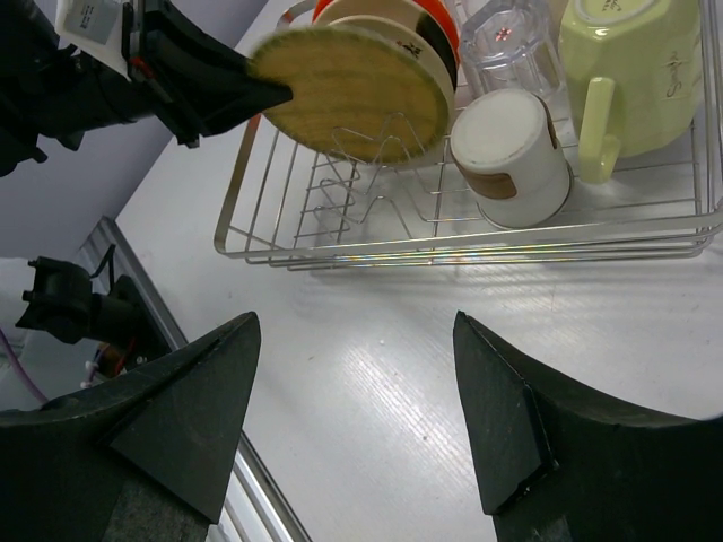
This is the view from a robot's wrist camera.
What distance separates pixel <229, 363> from the yellow plate @ <350, 92>, in centimetres? A rough figure will do.
Answer:
roughly 32 cm
What distance separates pixel <367, 251> from pixel <590, 149>, in centimetres? A rough figure will do.
Answer:
roughly 17 cm
What distance separates pixel <197, 465> from pixel <112, 156>, in centimetres? A rough figure will do.
Answer:
roughly 85 cm
What distance separates pixel <525, 70> from pixel <315, 302>, in centimetres? A rough figure will do.
Answer:
roughly 30 cm
distance camera the yellow plate @ <350, 92>
[centimetres] A rough figure will do.
Answer:
Its depth is about 38 cm.
